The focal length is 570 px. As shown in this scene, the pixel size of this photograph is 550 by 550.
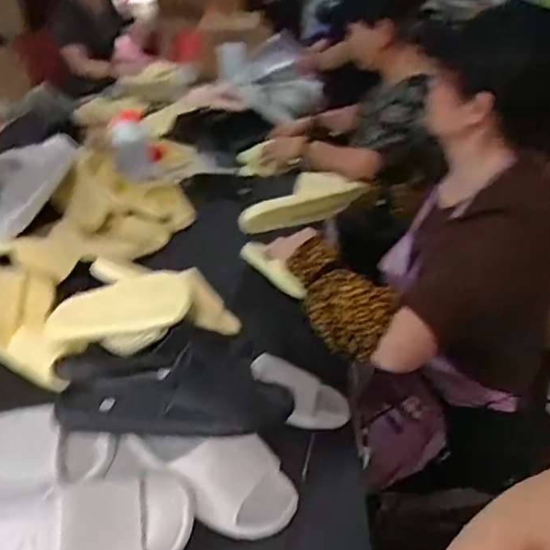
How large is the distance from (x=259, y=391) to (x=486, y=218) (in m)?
0.506

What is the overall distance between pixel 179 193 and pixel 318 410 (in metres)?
0.828

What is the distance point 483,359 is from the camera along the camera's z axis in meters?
1.108

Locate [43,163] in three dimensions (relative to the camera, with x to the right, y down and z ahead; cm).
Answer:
(-43.9, -21.1, 107.5)

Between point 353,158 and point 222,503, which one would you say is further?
point 353,158

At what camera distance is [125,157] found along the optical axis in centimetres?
151.4

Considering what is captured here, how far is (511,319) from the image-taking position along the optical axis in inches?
41.77

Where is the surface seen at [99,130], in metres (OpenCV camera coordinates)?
(-0.495, -0.407, 1.602)

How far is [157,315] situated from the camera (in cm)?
77.9

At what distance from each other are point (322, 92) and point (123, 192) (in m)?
1.410

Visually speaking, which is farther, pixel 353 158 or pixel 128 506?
pixel 353 158

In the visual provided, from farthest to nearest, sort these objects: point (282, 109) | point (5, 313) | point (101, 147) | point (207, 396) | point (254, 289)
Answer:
point (282, 109)
point (101, 147)
point (254, 289)
point (5, 313)
point (207, 396)

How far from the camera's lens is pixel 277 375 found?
0.759 m

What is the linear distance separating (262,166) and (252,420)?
1247 millimetres

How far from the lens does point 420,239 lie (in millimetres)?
1001

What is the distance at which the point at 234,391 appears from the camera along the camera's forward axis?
29.78 inches

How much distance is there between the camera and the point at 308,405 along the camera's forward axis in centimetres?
75.4

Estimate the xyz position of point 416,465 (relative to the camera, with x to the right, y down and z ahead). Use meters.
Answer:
(0.265, 0.358, 1.063)

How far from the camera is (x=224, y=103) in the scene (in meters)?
2.221

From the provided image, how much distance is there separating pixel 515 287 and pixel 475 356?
0.165 meters

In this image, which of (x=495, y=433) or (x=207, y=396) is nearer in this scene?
(x=207, y=396)

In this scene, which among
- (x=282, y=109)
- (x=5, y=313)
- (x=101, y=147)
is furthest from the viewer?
(x=282, y=109)

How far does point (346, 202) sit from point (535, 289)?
0.393 m
